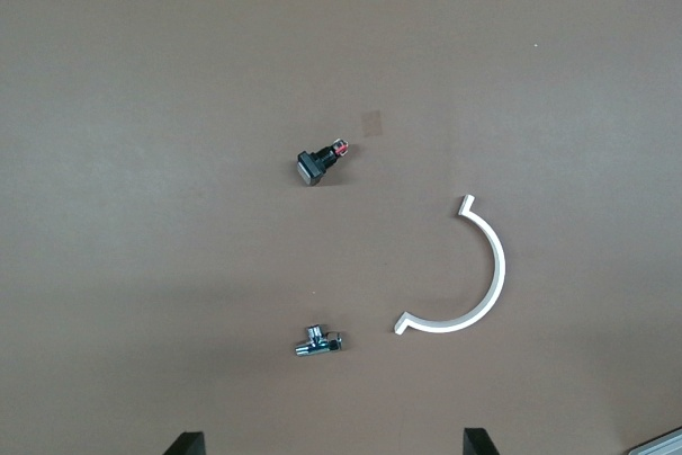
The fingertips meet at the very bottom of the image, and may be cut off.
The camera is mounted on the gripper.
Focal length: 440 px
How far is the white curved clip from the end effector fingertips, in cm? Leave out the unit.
42.1
